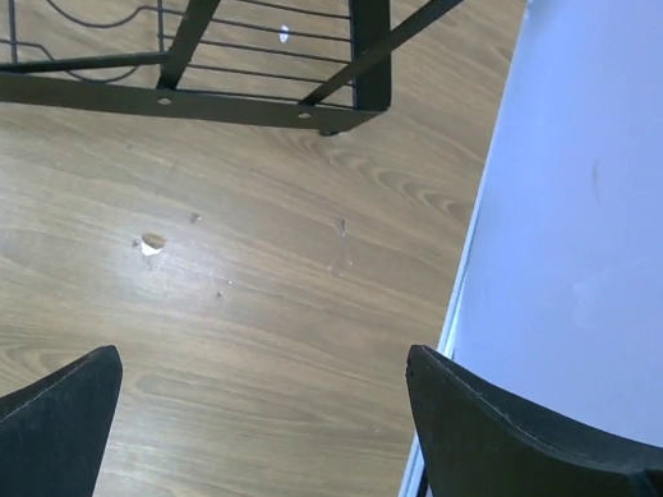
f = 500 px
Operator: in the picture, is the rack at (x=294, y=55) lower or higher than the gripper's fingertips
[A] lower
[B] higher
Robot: [B]
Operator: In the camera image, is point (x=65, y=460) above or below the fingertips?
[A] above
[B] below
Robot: [B]
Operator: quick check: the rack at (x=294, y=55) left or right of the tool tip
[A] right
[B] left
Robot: [A]
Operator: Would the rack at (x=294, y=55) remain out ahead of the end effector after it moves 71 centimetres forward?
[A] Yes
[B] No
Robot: [B]
